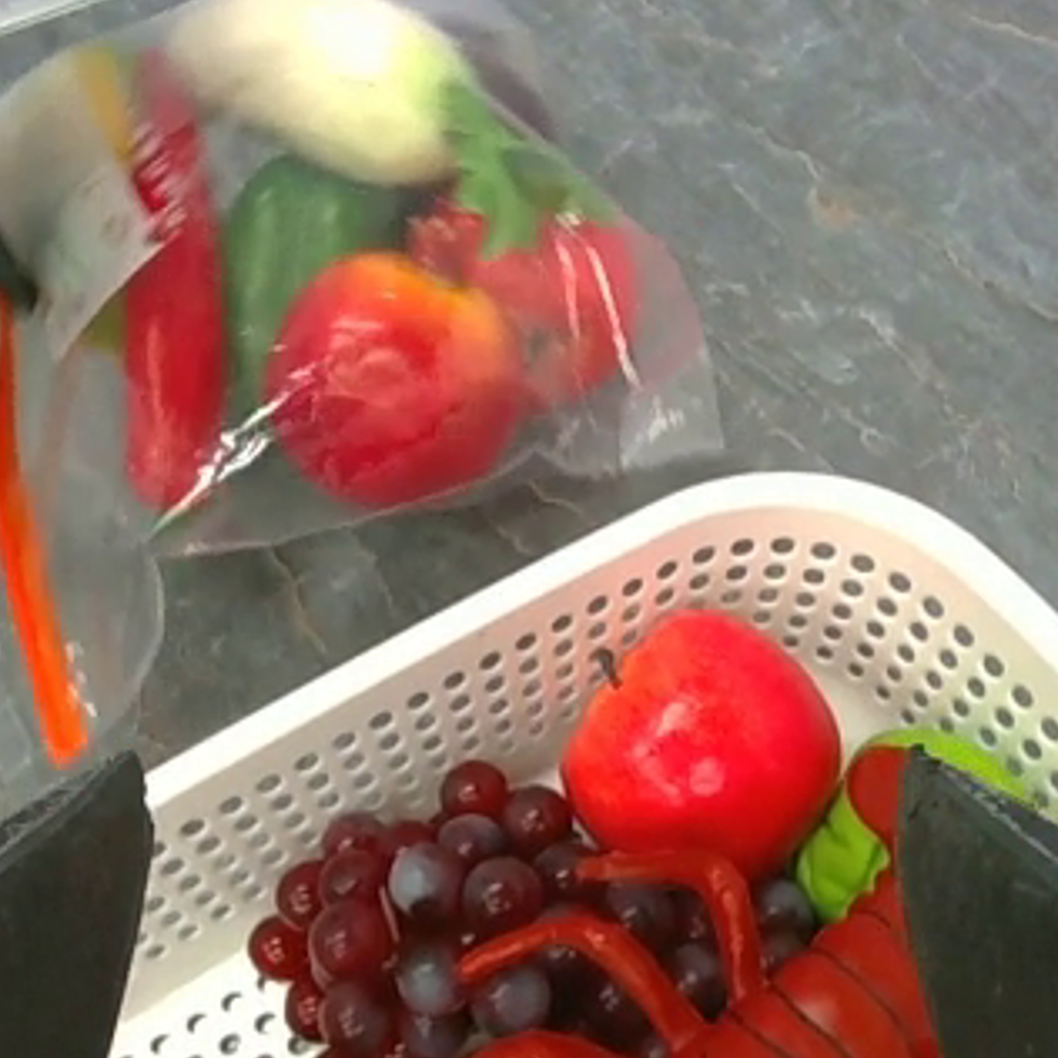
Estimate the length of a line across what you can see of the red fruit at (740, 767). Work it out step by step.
Actual size ≈ 6.8 cm
Endpoints: (597, 696), (821, 808)
Apparent size = √((821 − 597)² + (808 − 696)²) = 250 px
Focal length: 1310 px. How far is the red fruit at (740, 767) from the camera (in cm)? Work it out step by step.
Depth = focal length × actual size ÷ apparent size = 1310 × 6.8 ÷ 250 = 35.6 cm
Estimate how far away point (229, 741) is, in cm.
34.2
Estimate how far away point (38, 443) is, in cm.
38.5
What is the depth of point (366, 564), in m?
0.463
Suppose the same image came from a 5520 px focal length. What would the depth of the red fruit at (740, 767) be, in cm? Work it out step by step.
Depth = focal length × actual size ÷ apparent size = 5520 × 6.8 ÷ 250 = 150.1 cm
